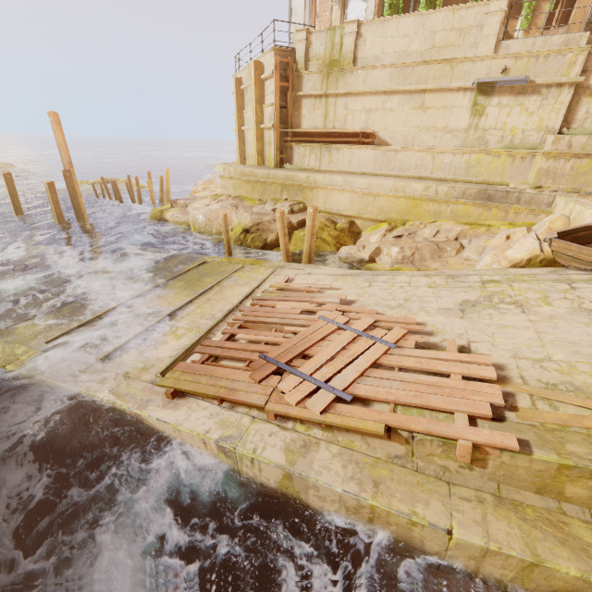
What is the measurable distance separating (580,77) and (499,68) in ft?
7.82

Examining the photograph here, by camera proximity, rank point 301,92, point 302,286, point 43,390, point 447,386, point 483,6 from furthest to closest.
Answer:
point 301,92 → point 483,6 → point 302,286 → point 43,390 → point 447,386

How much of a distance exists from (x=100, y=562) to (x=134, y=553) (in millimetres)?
394

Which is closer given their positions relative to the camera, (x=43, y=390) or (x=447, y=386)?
(x=447, y=386)

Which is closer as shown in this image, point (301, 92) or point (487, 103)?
point (487, 103)

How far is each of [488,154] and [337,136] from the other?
6.41 meters

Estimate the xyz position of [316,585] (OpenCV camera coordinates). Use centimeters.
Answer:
(26, 358, 366)

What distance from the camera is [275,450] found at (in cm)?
409

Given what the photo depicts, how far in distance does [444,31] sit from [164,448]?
51.1 feet

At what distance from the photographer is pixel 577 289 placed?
646 cm

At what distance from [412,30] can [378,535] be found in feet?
50.9

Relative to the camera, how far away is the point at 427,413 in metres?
3.99

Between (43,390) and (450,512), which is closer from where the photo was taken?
(450,512)

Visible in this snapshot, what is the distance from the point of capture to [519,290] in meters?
6.75

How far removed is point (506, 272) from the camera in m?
7.65

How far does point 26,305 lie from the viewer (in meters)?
8.42

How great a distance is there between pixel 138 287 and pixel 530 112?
14.6 metres

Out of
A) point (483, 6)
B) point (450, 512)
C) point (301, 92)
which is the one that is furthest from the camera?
point (301, 92)

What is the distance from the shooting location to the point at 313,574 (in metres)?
3.75

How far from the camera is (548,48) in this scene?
9.71 meters

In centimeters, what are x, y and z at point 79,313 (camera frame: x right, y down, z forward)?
(-584, 46, 796)

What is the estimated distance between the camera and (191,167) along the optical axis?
56.6m

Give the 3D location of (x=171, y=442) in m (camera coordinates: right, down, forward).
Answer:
(-2.02, 2.39, 4.82)
